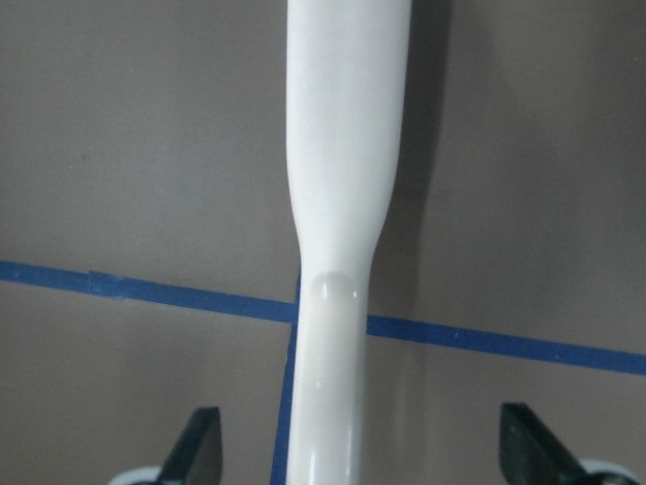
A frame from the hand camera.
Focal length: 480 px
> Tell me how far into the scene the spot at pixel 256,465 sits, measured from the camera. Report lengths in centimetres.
~23.5cm.
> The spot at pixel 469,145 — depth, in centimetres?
~20.3cm.
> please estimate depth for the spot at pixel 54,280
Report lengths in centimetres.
~22.4cm.
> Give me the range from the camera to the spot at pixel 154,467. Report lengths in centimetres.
~23.8cm.
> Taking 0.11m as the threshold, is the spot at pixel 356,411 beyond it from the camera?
Yes.
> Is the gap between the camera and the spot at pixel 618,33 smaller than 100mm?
No.
